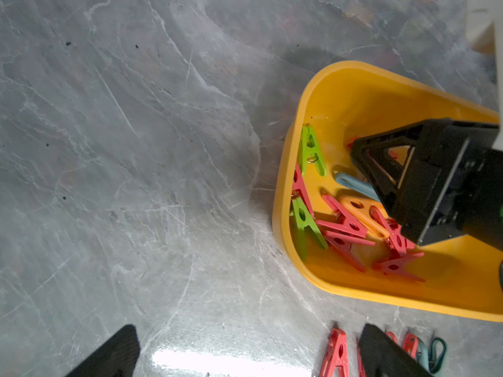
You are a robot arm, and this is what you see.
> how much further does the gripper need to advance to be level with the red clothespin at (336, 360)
approximately 0.07 m
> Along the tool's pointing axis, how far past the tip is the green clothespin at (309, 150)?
approximately 0.16 m
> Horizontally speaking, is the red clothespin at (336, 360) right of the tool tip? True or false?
true
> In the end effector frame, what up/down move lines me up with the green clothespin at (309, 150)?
up 0.03 m
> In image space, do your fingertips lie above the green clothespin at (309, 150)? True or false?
false
